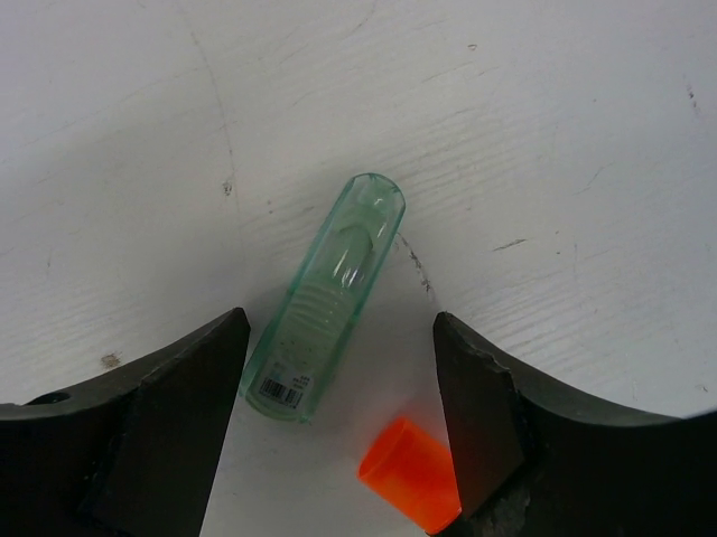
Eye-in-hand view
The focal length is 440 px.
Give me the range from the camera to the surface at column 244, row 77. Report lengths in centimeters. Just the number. 13.9
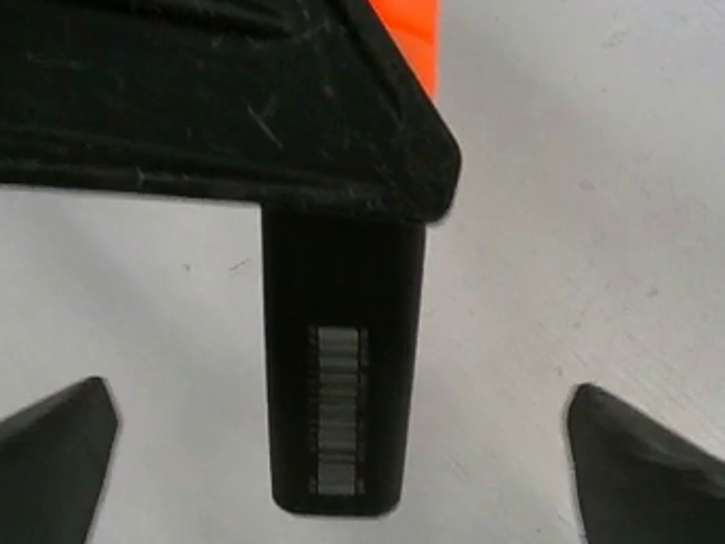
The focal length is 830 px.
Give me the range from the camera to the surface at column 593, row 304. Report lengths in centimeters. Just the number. 26.1
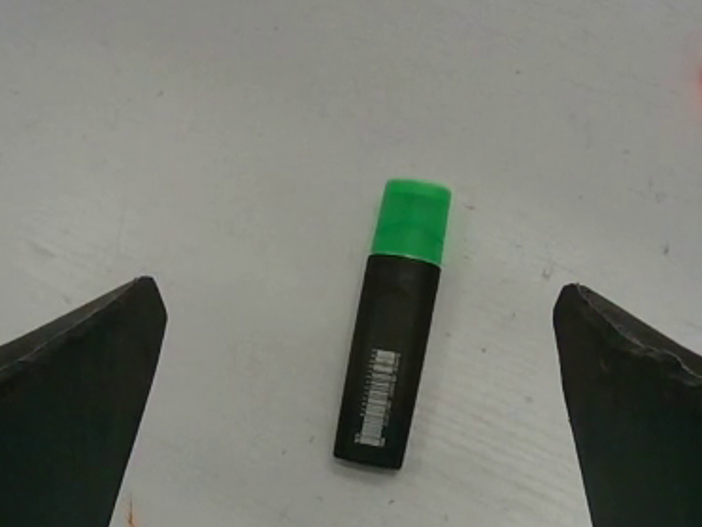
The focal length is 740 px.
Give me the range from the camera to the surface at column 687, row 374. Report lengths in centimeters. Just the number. 9.6
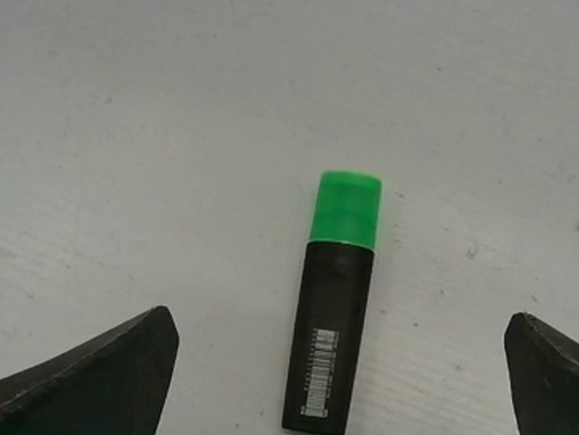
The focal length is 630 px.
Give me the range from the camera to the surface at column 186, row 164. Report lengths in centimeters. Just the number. 28.6
